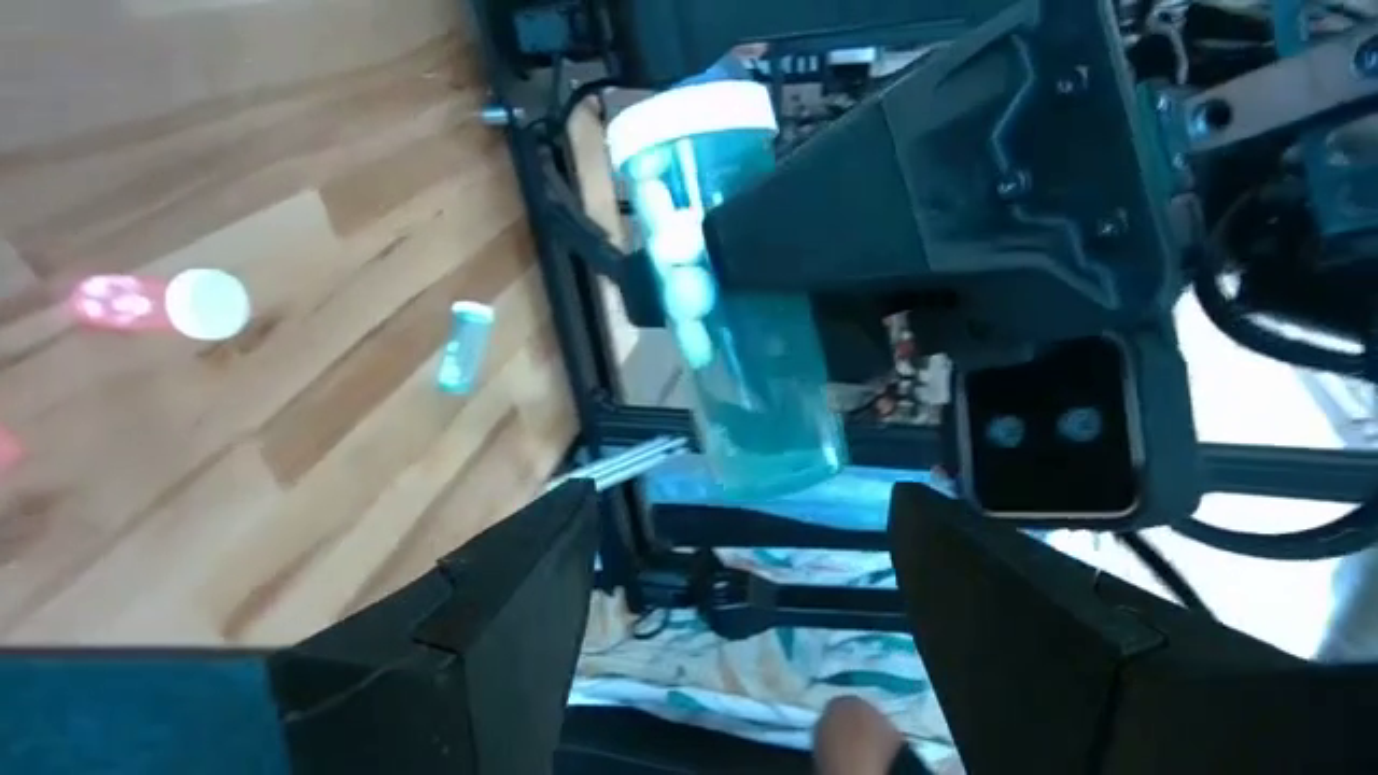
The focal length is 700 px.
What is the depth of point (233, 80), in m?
0.328
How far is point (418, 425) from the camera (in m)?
0.469
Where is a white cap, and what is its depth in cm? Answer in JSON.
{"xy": [715, 106], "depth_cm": 13.9}
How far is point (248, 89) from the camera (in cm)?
33.6
